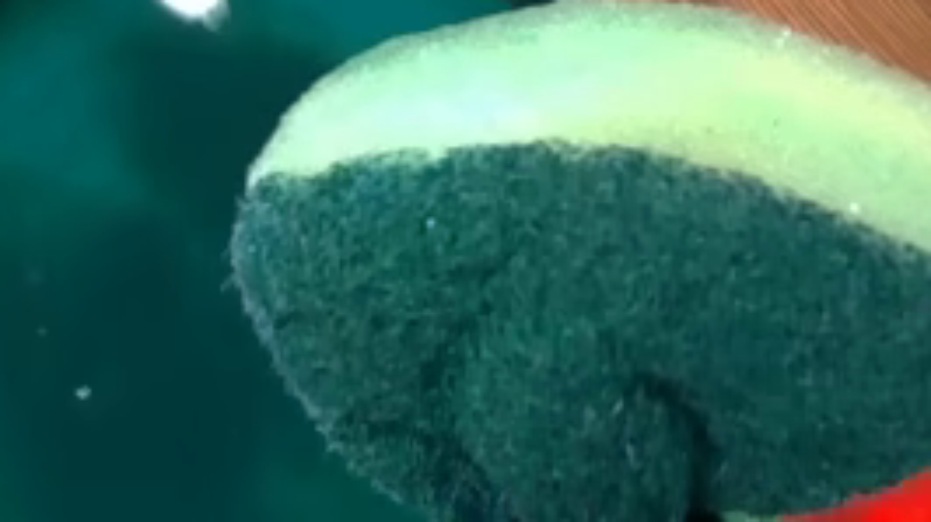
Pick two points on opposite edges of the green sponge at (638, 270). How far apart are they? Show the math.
Physical size ≈ 4.3 cm
Opposite edges: (532, 9), (740, 518)
Apparent size = √((740 - 532)² + (518 - 9)²) = 550 px
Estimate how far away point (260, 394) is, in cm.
27.8
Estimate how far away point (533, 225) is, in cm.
7.9
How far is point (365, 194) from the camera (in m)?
0.080
